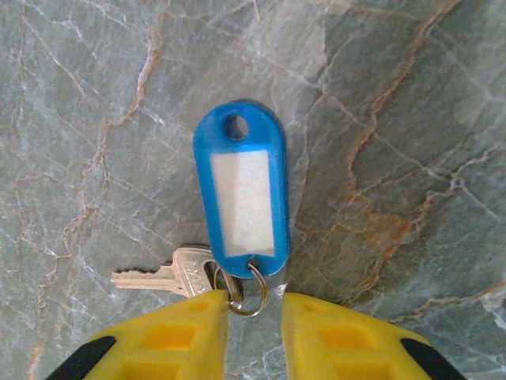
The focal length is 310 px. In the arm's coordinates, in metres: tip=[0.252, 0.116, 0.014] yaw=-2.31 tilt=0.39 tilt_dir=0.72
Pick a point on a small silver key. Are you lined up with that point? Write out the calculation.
Small silver key: at (158, 277)
Going straight down, the gripper lands at: (258, 302)
Offset right in the image ≈ -0.035 m
Offset up in the image ≈ 0.000 m
Image right, in the arm's axes = (cos(yaw), sin(yaw)) = (cos(-2.31), sin(-2.31)) = (-0.674, -0.739)
Image up, in the arm's axes = (-sin(yaw), cos(yaw)) = (0.739, -0.674)
Move = offset right × image right + offset up × image up = -0.035 × (-0.674, -0.739) + 0.000 × (0.739, -0.674) = (0.024, 0.026) m
New position = tip + move = (0.252, 0.116) + (0.024, 0.026) = (0.276, 0.142) m
Length of the move = √(0.024² + 0.026²) = 0.035 m
Lined up (within 0.02 m)? 0.035 ≥ 0.02, so no
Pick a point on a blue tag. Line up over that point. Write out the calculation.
Blue tag: at (241, 190)
Going straight down, the gripper lands at: (258, 302)
Offset right in the image ≈ -0.003 m
Offset up in the image ≈ 0.038 m
Image right, in the arm's axes = (cos(yaw), sin(yaw)) = (cos(-2.31), sin(-2.31)) = (-0.674, -0.739)
Image up, in the arm's axes = (-sin(yaw), cos(yaw)) = (0.739, -0.674)
Move = offset right × image right + offset up × image up = -0.003 × (-0.674, -0.739) + 0.038 × (0.739, -0.674) = (0.030, -0.023) m
New position = tip + move = (0.252, 0.116) + (0.030, -0.023) = (0.282, 0.093) m
Length of the move = √(0.030² + (-0.023)²) = 0.038 m
Lined up to begin with (within 0.02 m)? 0.038 ≥ 0.02, so no
